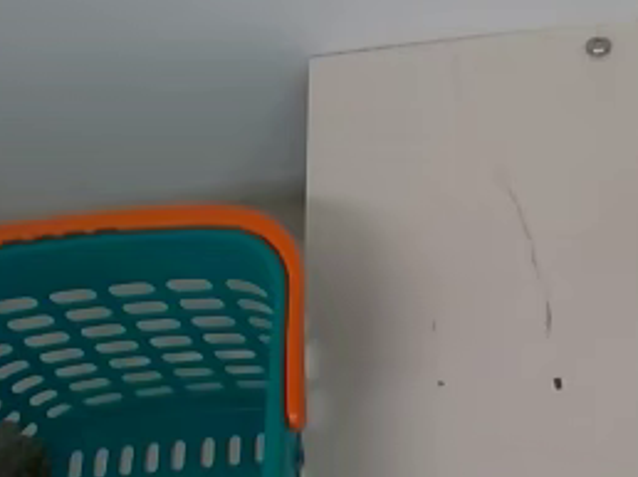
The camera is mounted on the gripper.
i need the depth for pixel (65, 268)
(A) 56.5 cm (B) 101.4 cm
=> A
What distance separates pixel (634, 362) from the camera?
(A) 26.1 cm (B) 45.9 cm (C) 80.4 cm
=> B
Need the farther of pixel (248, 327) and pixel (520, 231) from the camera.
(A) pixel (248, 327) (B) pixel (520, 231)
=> A
